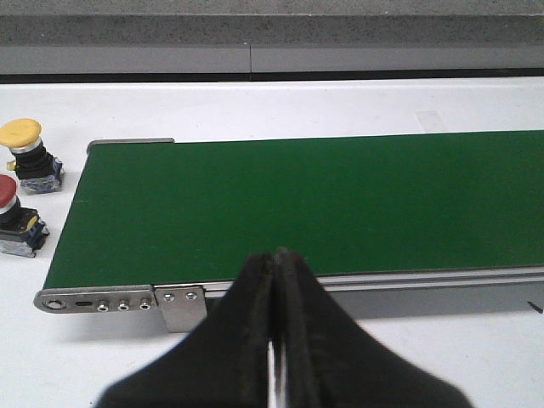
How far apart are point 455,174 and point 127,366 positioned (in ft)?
1.035

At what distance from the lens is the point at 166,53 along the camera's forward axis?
54.9 cm

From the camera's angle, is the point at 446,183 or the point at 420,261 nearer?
the point at 420,261

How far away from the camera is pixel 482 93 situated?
1.896 ft

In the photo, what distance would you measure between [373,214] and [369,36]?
29.8 cm

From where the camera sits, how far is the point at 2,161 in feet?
1.530

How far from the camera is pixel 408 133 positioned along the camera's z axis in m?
0.520

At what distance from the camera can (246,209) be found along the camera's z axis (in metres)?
0.342

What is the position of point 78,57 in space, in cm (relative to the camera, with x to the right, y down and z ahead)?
(-25.3, -16.6, 54.7)

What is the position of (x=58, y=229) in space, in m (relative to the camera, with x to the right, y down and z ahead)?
(-0.207, 0.043, 0.406)

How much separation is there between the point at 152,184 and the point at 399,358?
320mm

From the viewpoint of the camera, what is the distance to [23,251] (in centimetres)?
37.5

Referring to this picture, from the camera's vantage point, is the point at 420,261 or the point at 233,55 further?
the point at 233,55

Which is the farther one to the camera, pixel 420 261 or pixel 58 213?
pixel 58 213

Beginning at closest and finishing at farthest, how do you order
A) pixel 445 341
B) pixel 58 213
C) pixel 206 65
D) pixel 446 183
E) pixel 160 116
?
pixel 445 341
pixel 446 183
pixel 58 213
pixel 160 116
pixel 206 65

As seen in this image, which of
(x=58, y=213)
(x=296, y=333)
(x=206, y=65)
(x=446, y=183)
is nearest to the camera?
(x=296, y=333)

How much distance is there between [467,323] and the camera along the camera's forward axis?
0.350 metres

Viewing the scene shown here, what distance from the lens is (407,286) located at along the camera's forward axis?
315 mm

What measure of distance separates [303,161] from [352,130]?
0.531ft

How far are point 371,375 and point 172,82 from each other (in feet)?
1.857

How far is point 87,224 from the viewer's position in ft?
1.075

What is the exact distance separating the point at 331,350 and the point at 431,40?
1.856 feet

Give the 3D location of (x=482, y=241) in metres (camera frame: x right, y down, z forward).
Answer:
(0.161, 0.044, 0.323)
